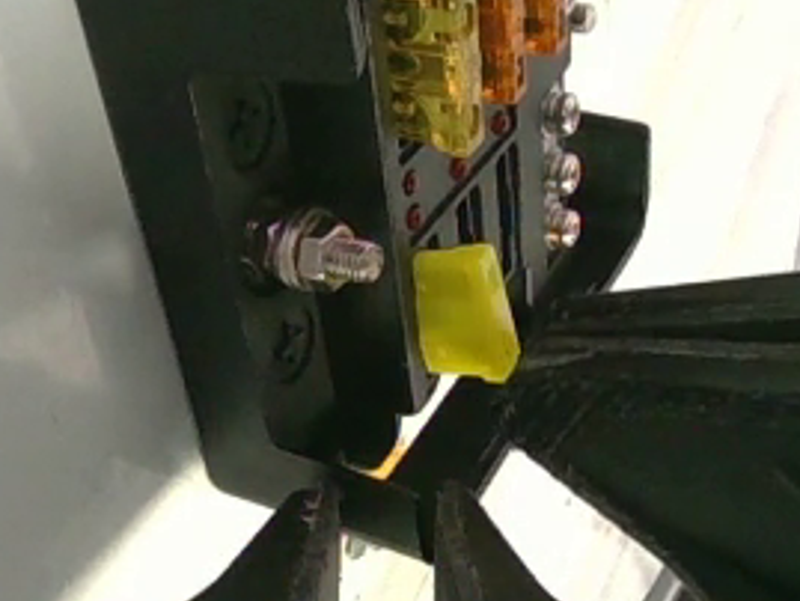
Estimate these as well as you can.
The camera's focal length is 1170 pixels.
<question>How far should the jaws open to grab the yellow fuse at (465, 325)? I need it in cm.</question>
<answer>1.1 centimeters</answer>
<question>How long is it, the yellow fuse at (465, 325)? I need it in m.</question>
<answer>0.017 meters</answer>
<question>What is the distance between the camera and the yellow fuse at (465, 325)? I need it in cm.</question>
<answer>14.6 centimeters</answer>
